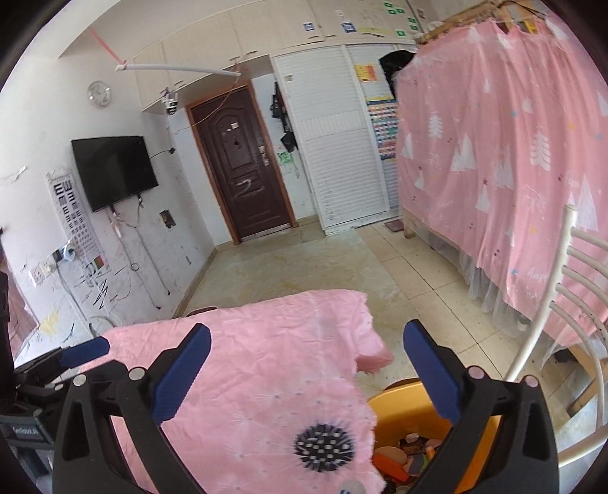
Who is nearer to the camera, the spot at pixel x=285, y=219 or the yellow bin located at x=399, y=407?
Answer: yellow bin located at x=399, y=407
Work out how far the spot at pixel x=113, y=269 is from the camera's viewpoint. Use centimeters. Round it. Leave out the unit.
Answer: 120
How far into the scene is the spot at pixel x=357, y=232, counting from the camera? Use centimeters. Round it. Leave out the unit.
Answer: 239
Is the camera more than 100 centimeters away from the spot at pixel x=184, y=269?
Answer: Yes.
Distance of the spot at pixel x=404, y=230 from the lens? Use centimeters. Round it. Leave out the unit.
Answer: 198
